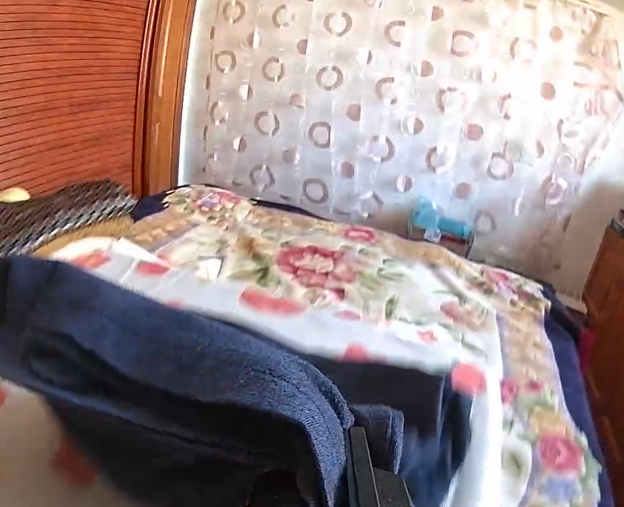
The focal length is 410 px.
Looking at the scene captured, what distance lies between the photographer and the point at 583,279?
187.0cm

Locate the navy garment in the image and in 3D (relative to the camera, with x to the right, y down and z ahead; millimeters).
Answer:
(174, 376), at (-40, 34, 109)

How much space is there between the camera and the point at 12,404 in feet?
0.668

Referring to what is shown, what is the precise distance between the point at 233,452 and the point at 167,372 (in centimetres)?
3.0

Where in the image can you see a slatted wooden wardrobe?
(1,54)

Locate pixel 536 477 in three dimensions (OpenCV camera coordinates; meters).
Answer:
(0.374, 0.349, 0.520)

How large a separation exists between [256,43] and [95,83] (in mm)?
1211

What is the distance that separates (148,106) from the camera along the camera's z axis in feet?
4.426

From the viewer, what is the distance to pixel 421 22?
5.823 ft

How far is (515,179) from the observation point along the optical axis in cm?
185.8

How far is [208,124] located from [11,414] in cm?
231.0

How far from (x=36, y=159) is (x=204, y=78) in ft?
4.840

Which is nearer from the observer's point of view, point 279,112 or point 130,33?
point 130,33

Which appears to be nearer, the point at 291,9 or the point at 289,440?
the point at 289,440

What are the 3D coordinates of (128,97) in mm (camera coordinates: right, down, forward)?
(-628, -571, 1248)

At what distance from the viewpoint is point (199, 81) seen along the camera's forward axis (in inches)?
87.71

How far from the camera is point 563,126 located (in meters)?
1.687

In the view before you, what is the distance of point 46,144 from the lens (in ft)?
3.183

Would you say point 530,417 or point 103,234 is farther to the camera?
point 530,417

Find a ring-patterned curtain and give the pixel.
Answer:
(397, 86)
